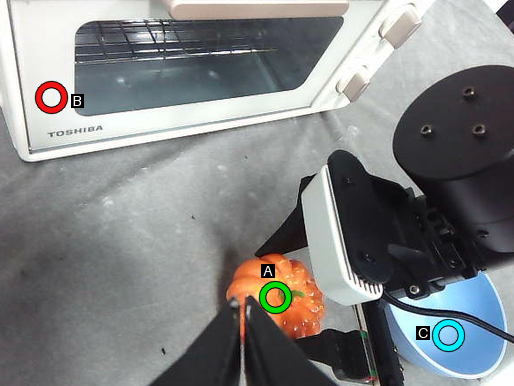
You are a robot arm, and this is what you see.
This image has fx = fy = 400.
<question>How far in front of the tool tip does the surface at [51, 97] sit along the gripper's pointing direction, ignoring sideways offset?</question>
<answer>17.7 centimetres</answer>
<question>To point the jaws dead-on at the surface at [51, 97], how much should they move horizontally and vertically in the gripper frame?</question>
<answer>13.0 centimetres left, then 4.8 centimetres up</answer>
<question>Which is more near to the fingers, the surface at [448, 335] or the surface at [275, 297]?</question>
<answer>The surface at [275, 297]</answer>
